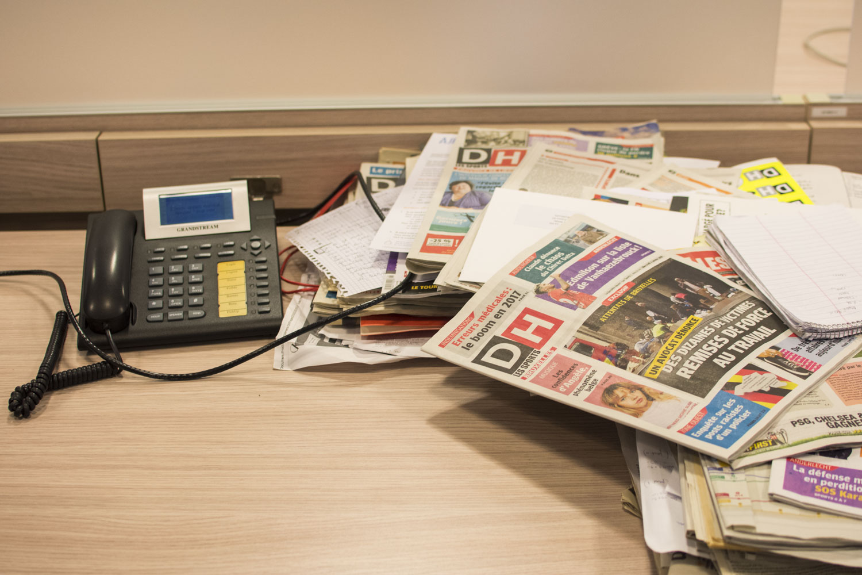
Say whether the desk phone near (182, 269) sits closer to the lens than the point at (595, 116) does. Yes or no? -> yes
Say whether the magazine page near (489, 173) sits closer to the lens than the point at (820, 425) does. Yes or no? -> no
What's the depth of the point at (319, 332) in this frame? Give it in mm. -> 920 mm
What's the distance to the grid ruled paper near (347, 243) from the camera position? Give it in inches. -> 39.0 in
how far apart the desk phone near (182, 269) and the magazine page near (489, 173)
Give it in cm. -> 35.7 cm
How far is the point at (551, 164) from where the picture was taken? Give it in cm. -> 104.6 cm
